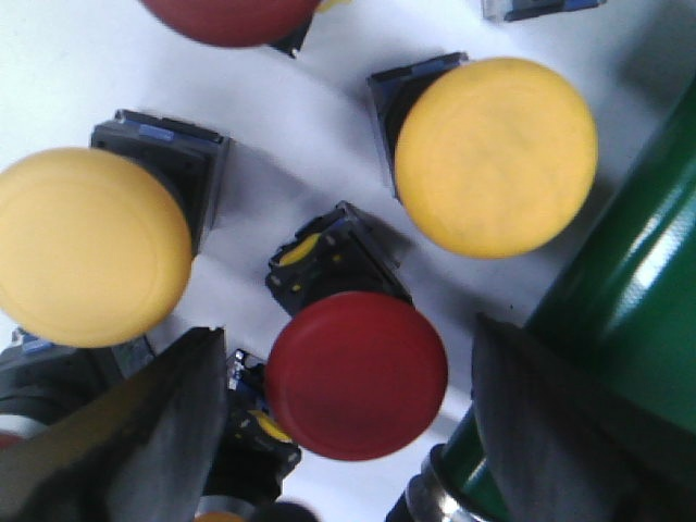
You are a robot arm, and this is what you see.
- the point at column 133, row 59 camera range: 15.8 centimetres
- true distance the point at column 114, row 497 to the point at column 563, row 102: 9.4 centimetres
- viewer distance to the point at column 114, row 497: 6.9 centimetres
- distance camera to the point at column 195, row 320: 18.4 centimetres
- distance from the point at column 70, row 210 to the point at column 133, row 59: 8.1 centimetres
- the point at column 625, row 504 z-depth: 6.5 centimetres
